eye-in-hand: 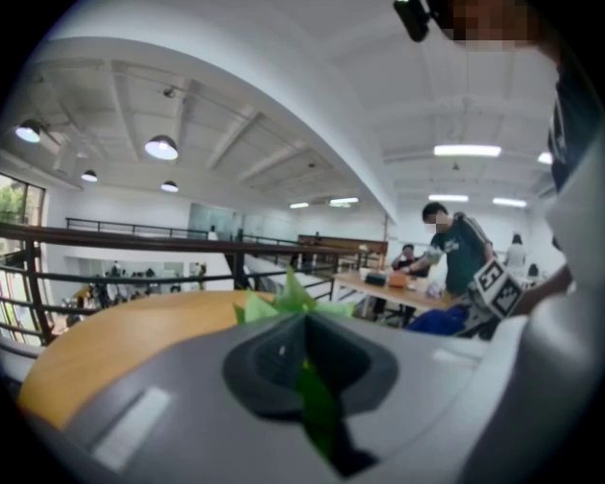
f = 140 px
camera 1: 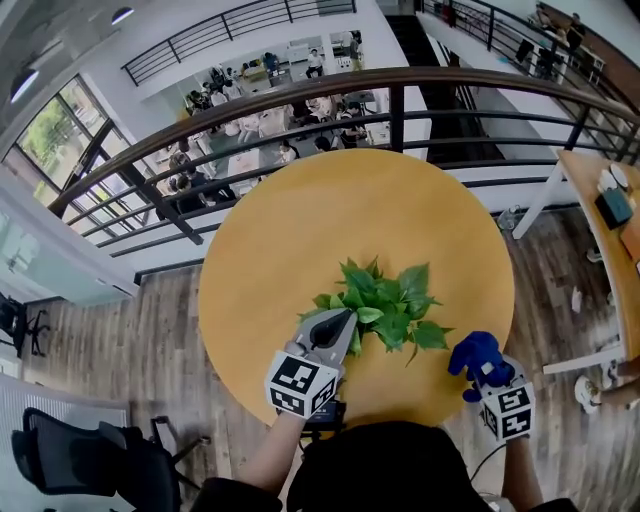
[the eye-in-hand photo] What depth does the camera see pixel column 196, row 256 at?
4.78 m

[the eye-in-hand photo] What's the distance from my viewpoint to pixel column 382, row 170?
3.06 m

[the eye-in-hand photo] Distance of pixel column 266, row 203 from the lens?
6.94 m

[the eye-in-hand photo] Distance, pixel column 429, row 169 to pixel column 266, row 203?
6.61 m

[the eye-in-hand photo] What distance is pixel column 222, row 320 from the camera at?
0.46 m

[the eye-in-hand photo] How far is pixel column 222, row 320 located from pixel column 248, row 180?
6.27 m

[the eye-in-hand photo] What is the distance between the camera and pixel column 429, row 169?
2.90 m

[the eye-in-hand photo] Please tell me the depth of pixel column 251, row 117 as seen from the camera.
2.49 m

